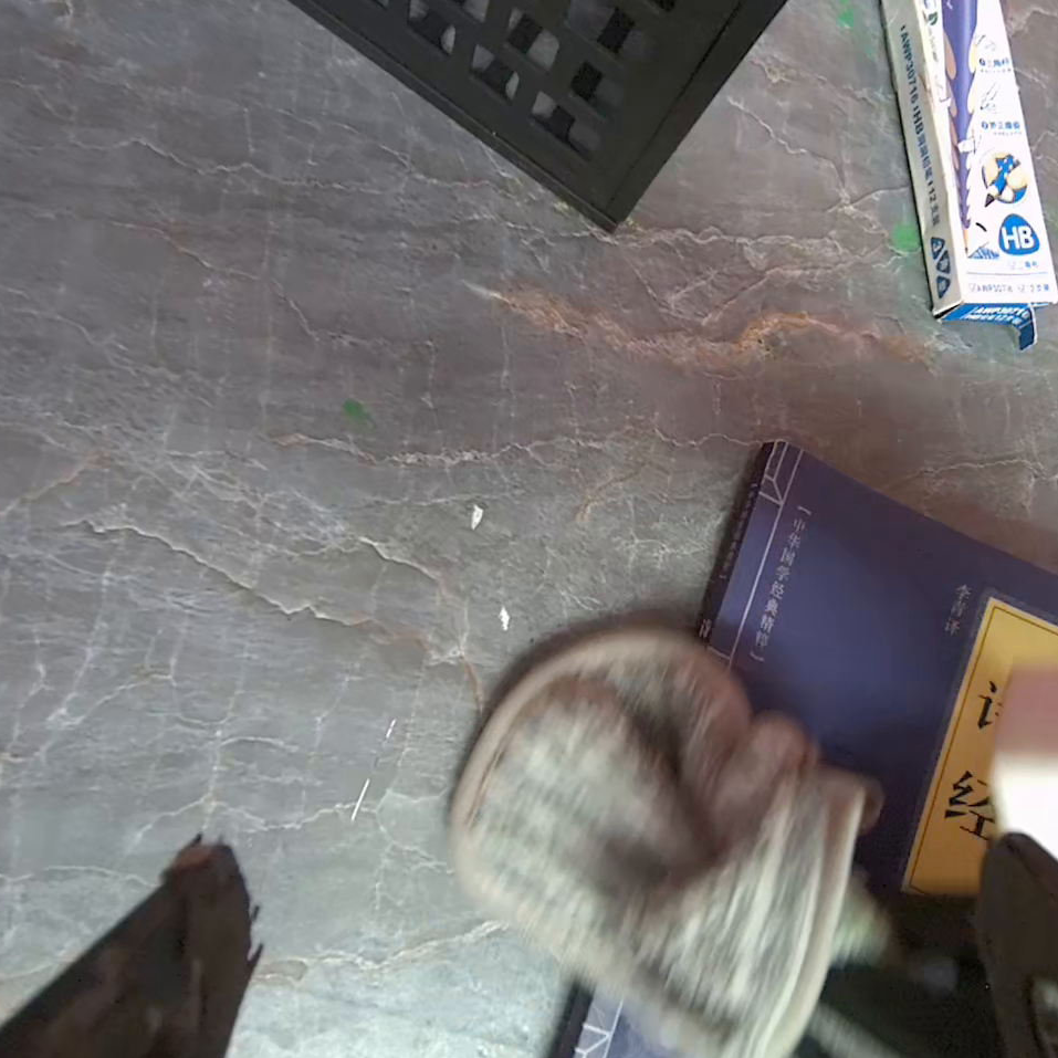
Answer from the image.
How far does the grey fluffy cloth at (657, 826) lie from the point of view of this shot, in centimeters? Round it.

It's roughly 19 cm from the lens.

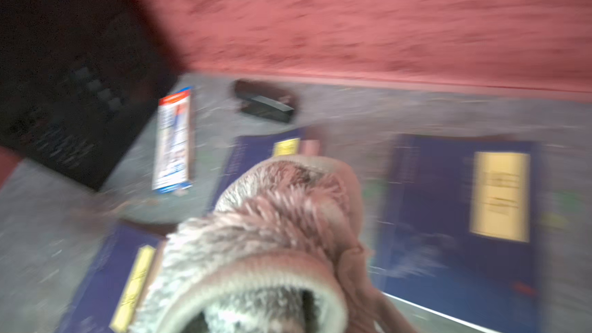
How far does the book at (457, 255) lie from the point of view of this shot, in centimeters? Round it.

It's roughly 23 cm from the lens.

